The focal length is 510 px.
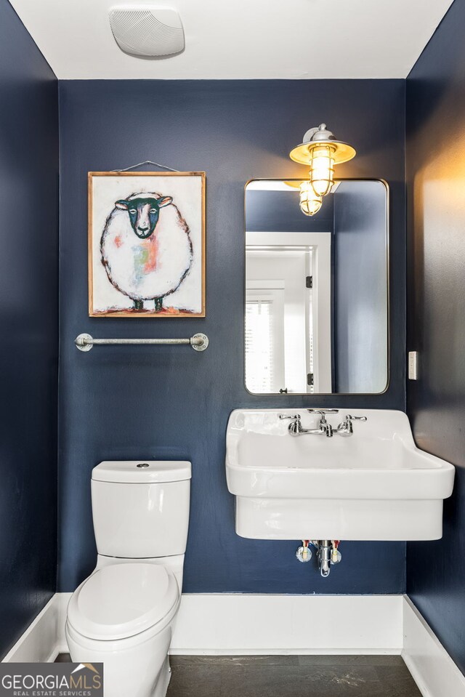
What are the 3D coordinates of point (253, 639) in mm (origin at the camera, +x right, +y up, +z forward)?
(87, -1178, 2062)

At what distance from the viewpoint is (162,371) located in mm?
2125

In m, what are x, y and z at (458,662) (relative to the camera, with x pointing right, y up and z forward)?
(0.70, -0.98, 1.59)

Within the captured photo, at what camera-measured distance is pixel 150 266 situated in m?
2.11

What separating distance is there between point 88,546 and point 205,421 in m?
0.71

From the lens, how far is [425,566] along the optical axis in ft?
6.27

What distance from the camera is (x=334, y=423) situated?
6.78 feet

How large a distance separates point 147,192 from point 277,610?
1799 mm

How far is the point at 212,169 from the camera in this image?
213 centimetres

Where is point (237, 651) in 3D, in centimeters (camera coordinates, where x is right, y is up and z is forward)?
(2, -122, 206)

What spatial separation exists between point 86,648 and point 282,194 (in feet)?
5.72

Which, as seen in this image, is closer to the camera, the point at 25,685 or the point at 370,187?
the point at 25,685

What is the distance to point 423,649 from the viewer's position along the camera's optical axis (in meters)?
1.86

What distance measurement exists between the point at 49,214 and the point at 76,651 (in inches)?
60.6

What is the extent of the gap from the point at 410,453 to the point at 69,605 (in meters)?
1.30

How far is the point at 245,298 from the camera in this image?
2.12 meters

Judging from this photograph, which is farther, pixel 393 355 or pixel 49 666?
pixel 393 355

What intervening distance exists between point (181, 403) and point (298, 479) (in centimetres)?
69

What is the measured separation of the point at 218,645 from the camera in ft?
6.76

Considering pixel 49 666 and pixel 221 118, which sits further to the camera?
pixel 221 118

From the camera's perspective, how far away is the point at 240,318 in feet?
6.97
